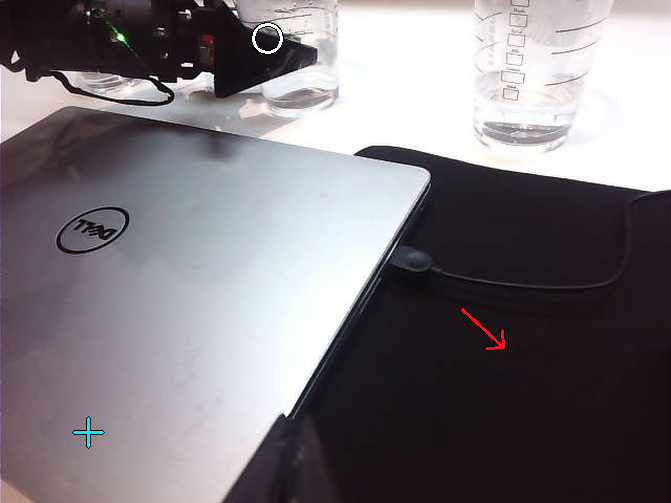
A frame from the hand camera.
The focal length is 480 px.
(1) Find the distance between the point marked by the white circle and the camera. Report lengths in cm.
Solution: 33.9
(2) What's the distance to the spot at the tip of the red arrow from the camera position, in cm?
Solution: 20.9
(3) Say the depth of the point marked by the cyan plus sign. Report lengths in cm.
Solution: 17.9
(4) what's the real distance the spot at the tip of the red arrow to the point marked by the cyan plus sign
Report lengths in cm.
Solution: 17.0
